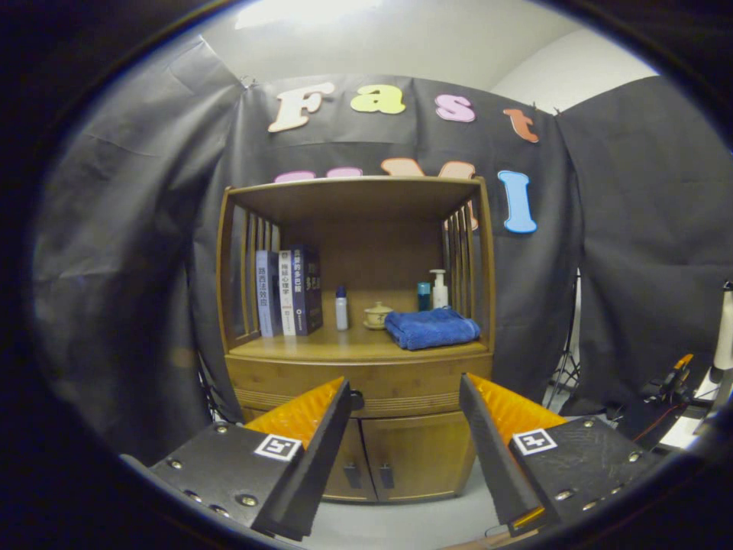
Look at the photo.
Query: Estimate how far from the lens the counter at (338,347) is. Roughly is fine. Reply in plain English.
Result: I'd estimate 51 centimeters.
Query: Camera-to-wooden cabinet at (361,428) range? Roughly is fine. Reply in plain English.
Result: That's 41 centimeters.
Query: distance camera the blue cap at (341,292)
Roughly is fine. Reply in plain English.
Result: It's 70 centimeters away.
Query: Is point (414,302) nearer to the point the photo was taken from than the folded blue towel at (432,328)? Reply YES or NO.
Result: NO
